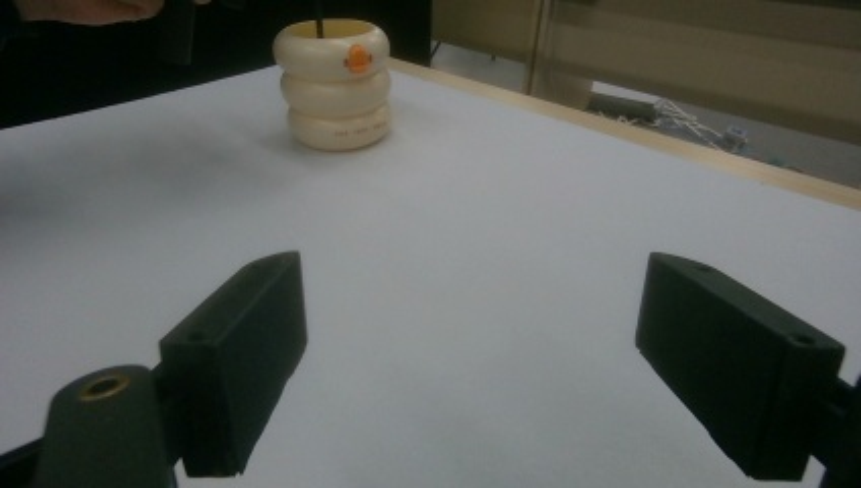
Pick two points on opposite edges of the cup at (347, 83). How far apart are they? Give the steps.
Physical size ~ 9.9 cm
Edge pixels: (281, 87), (390, 81)
Size in pixels = sqrt((390 - 281)**2 + (87 - 81)**2) = 109 px
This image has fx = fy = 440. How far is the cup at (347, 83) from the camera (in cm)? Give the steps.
Distance = focal length * physical size / size in pixels = 440 * 9.9 / 109 = 40.0 cm
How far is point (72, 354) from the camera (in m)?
0.232
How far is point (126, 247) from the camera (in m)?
0.302
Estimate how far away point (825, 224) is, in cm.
32.9
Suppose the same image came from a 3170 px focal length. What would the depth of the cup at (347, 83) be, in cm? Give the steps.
Distance = focal length * physical size / size in pixels = 3170 * 9.9 / 109 = 287.9 cm
